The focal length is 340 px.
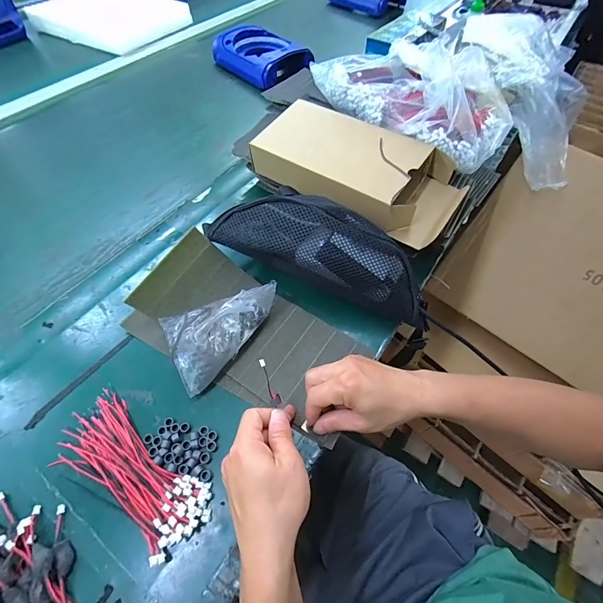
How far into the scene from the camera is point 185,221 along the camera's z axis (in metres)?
0.537

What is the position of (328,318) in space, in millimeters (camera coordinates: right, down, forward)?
(38, 23, 458)

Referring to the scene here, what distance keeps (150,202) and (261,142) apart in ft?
0.717

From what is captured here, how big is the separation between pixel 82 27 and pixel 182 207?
2.399 ft

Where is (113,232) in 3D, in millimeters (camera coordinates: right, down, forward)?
(-295, -108, 527)

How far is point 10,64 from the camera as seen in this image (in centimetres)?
90.3

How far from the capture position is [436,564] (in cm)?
37.4

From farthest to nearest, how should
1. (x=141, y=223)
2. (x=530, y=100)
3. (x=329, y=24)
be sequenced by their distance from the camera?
(x=329, y=24) → (x=530, y=100) → (x=141, y=223)

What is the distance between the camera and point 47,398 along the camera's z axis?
1.238 feet

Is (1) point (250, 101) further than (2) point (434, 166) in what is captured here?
Yes

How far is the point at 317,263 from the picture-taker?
16.50 inches

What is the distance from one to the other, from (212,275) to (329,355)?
0.183 metres

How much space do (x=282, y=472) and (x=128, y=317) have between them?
283 mm

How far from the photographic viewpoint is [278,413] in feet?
1.050

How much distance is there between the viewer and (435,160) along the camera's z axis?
1.538 feet

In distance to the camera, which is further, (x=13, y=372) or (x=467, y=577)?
(x=13, y=372)

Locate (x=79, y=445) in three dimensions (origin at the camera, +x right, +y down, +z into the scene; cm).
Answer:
(-22.9, 14.8, 34.7)

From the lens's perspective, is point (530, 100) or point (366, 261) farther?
point (530, 100)

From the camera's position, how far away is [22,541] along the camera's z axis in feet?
0.966

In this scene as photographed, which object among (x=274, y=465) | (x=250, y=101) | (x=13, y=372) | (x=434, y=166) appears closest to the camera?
(x=274, y=465)

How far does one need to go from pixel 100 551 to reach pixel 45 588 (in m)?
0.041

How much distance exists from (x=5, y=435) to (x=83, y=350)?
0.108m

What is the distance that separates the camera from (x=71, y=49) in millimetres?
866
